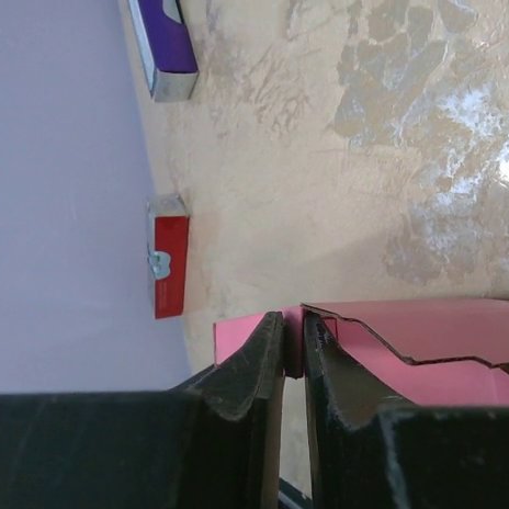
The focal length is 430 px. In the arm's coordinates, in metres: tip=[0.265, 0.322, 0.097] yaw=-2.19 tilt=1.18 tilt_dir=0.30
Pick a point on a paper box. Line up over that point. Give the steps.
Paper box: at (454, 327)
Spot straight below the gripper: (295, 321)
Error right in the picture ≈ 0.037 m
Error up in the picture ≈ 0.005 m
Picture right, in the arm's axes = (cos(yaw), sin(yaw)) = (cos(-2.19), sin(-2.19)) = (-0.580, -0.814)
Picture up, in the arm's axes = (-sin(yaw), cos(yaw)) = (0.814, -0.580)
Move = error right × picture right + error up × picture up = 0.037 × (-0.580, -0.814) + 0.005 × (0.814, -0.580) = (-0.017, -0.033) m
New position = tip + move = (0.265, 0.322) + (-0.017, -0.033) = (0.248, 0.289) m
Distance to move = √((-0.017)² + (-0.033)²) = 0.037 m
Lined up before moving (within 0.02 m)? 0.037 ≥ 0.02, so no
